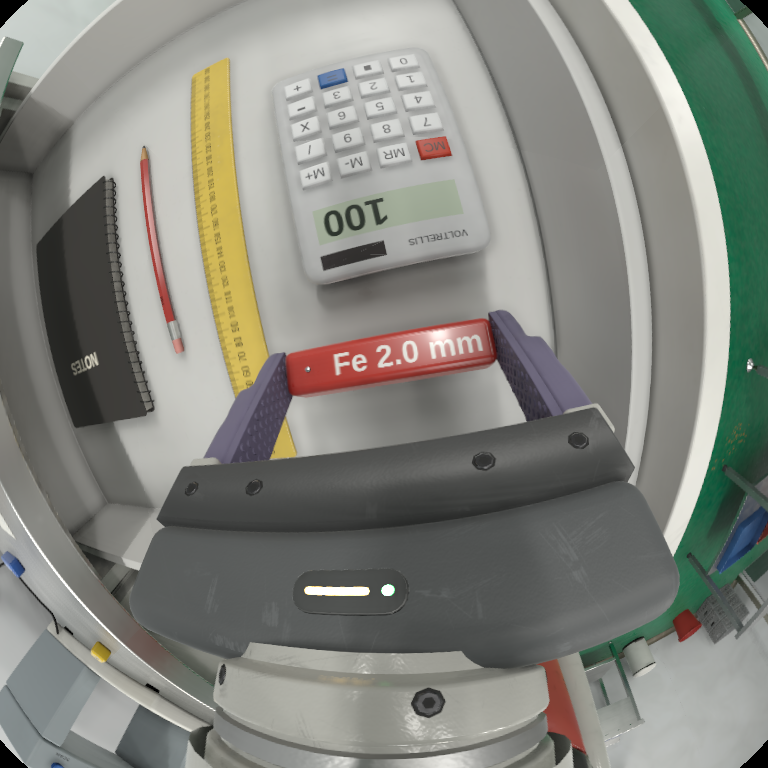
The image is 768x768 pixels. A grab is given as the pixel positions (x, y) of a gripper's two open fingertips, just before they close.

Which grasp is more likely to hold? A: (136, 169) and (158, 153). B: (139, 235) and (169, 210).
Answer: B

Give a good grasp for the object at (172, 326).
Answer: [[133, 240], [178, 214]]

